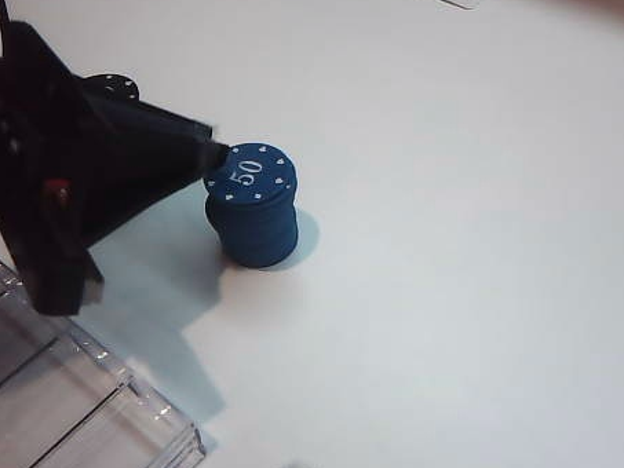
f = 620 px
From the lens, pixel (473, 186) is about 33.4 cm away.
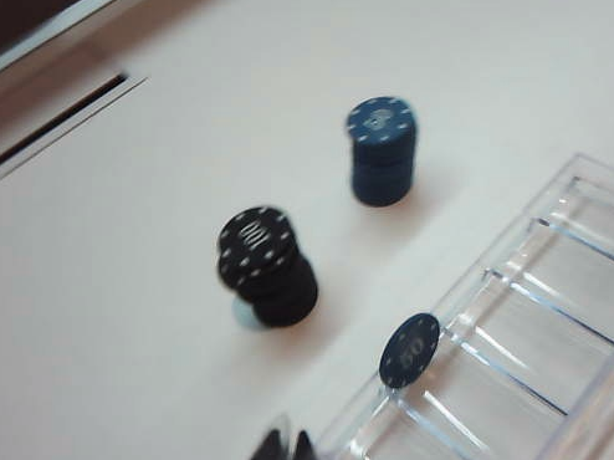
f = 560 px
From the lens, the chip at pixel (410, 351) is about 25.5 cm away.
